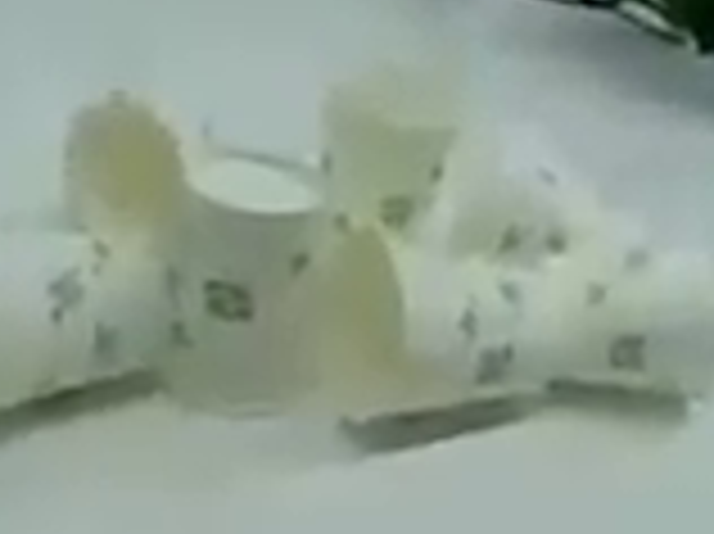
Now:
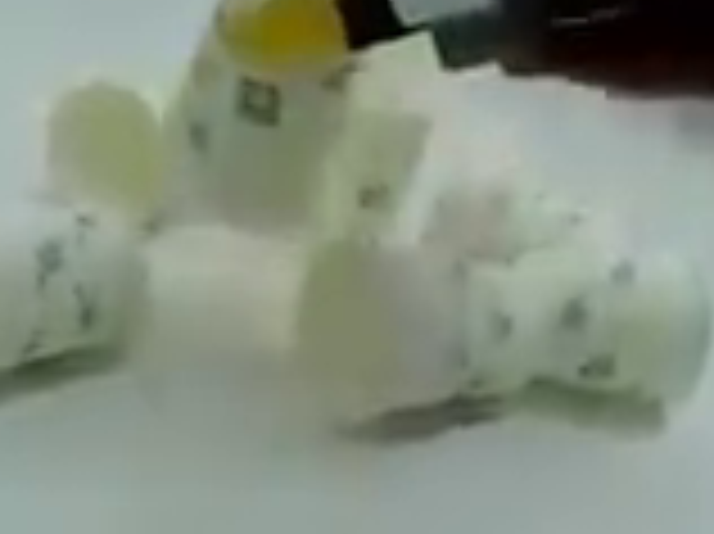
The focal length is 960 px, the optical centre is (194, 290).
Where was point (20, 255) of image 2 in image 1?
[34, 286]
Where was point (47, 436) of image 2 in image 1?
[68, 474]
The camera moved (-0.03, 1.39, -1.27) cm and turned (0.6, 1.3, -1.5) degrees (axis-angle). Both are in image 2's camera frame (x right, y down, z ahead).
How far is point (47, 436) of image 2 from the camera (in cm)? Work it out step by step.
Match in image 1: (68, 474)
Lens distortion: small
With the camera's turn undone = (68, 474) rotated by (-0.6, -1.3, 1.5) degrees = (41, 481)
Disparity in y = 481 - 436 = 45 px
Pixels from centre = 481 - 290 = 191 px
Depth = (focal length * move down - pixels from centre * move ahead) / disparity = (960 * 1.39 - 191 * (-1.27)) / 45 = (1334.4 - (-242.57)) / 45 = 1576.97 / 45 = 35.0 cm
